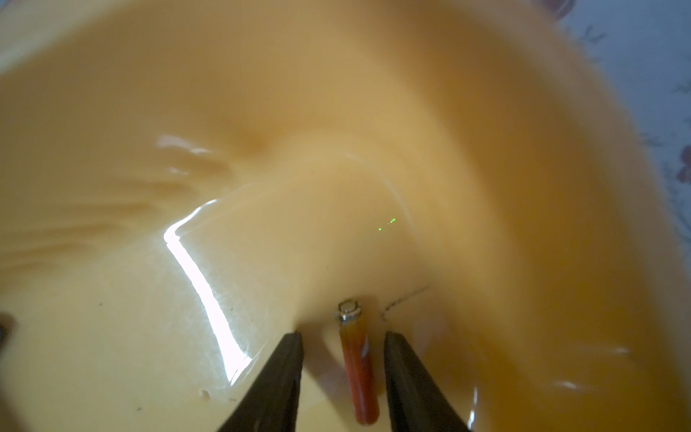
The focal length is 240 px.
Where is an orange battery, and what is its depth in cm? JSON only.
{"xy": [357, 367], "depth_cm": 9.2}
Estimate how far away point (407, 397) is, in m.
0.071
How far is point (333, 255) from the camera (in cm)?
9.3
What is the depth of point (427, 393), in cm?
6.5
